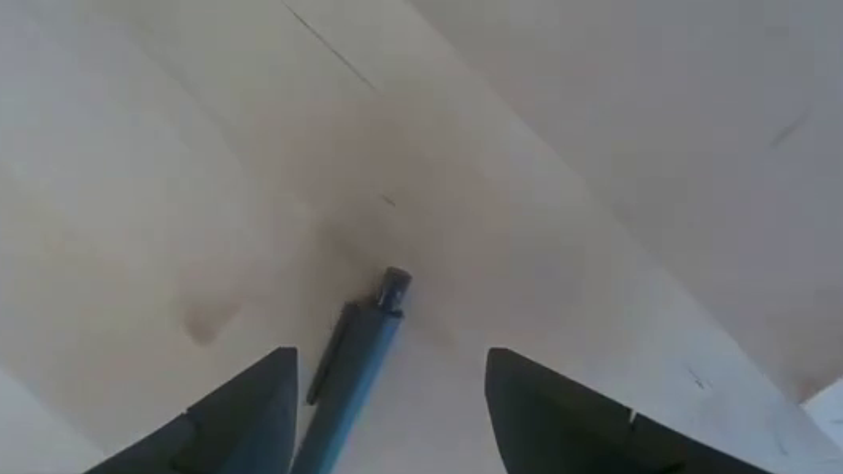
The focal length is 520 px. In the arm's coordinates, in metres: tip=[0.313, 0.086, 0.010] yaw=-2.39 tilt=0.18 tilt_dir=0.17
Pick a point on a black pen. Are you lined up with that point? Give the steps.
Black pen: pixel (350, 373)
Going straight down, the gripper lands at: (411, 336)
Error right in the image ≈ -0.015 m
Error up in the image ≈ -0.008 m
Image right, in the arm's axes = (cos(yaw), sin(yaw)) = (cos(-2.39), sin(-2.39)) = (-0.731, -0.683)
Image up, in the arm's axes = (-sin(yaw), cos(yaw)) = (0.683, -0.731)
Move = error right * image right + error up * image up = -0.015 * (-0.731, -0.683) + (-0.008) * (0.683, -0.731) = (0.006, 0.016) m
New position = tip + move = (0.313, 0.086) + (0.006, 0.016) = (0.319, 0.102) m
Distance to move = sqrt(0.006^2 + 0.016^2) = 0.017 m
Lined up (within 0.02 m)? 0.017 < 0.02, so yes
